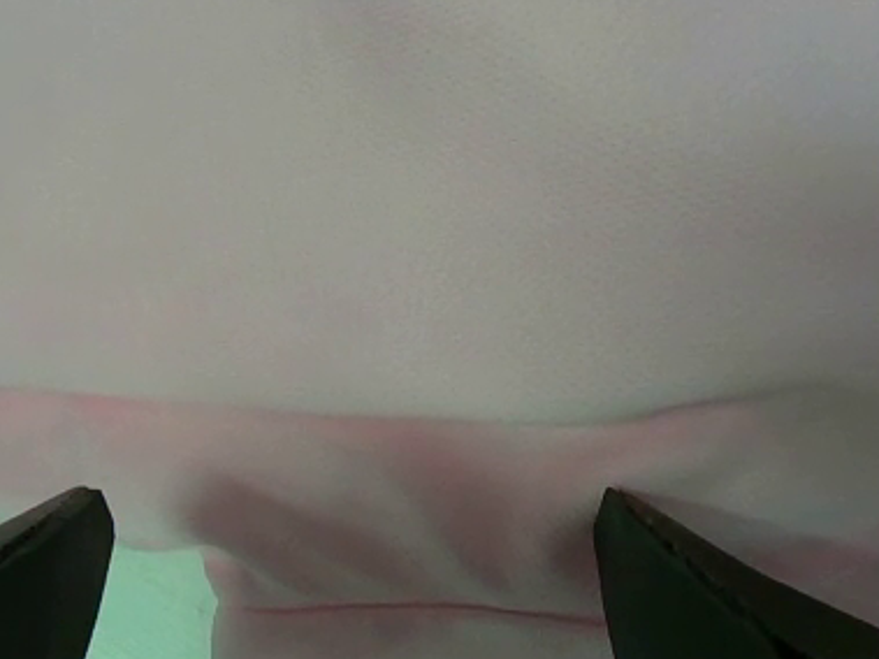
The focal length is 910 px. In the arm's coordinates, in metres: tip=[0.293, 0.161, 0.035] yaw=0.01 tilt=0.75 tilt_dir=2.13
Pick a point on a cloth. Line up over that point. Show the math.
Cloth: pixel (351, 205)
Going straight down, the gripper lands at: (403, 476)
Gap right in the image ≈ -0.011 m
Gap up in the image ≈ 0.048 m
Image right, in the arm's axes = (cos(yaw), sin(yaw)) = (cos(0.01), sin(0.01)) = (1.000, 0.010)
Image up, in the arm's axes = (-sin(yaw), cos(yaw)) = (-0.010, 1.000)
Move = gap right × image right + gap up × image up = -0.011 × (1.000, 0.010) + 0.048 × (-0.010, 1.000) = (-0.011, 0.048) m
New position = tip + move = (0.293, 0.161) + (-0.011, 0.048) = (0.282, 0.209) m
Distance to move = √((-0.011)² + 0.048²) = 0.049 m
Lined up before moving (within 0.02 m)? 0.049 ≥ 0.02, so no
